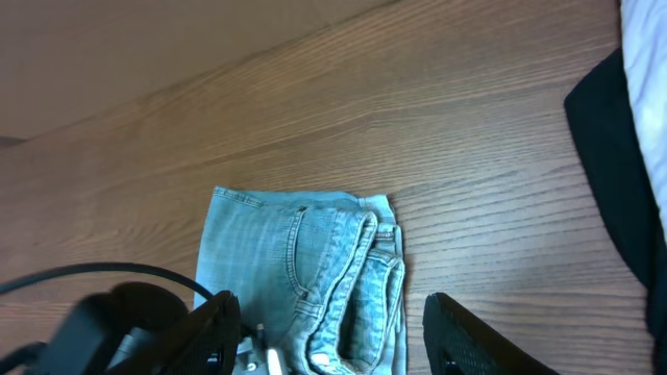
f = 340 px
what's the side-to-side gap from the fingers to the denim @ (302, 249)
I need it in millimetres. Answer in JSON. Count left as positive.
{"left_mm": 34}
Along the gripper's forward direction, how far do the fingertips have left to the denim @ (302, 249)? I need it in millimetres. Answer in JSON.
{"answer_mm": 253}
